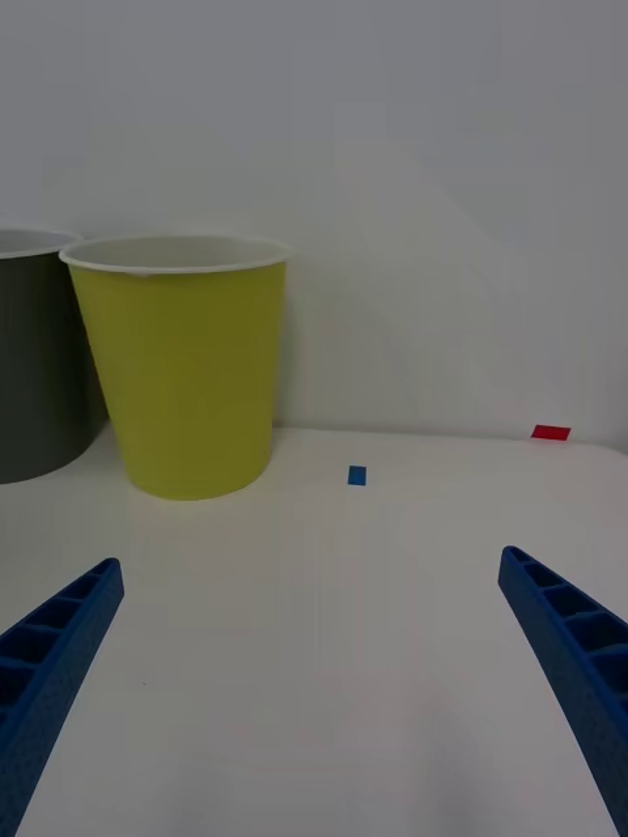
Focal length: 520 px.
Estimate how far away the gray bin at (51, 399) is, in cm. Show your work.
True size ≈ 26.0 cm
Opposite edges: (52, 233), (52, 470)
Size in pixels = 470 − 233 = 237 px
Depth = focal length × true size / size in pixels = 520 × 26.0 / 237 = 57.0 cm
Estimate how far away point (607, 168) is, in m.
0.460
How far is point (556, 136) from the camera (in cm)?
45.6
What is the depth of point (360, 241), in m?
0.533
